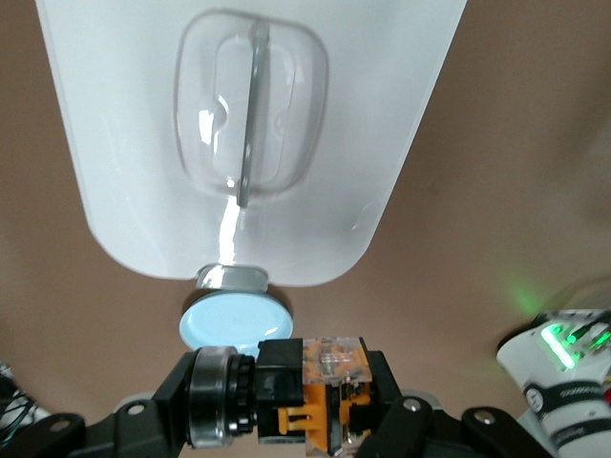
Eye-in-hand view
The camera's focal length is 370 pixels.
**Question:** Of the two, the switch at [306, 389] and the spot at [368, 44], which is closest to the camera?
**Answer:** the switch at [306, 389]

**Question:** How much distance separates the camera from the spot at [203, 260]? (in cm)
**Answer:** 32.7cm

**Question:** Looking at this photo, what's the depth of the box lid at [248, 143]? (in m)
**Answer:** 0.258m

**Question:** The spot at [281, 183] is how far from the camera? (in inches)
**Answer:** 11.1in

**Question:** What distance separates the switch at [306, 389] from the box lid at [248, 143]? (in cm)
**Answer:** 18.2cm

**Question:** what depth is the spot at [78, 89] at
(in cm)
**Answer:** 22.4cm

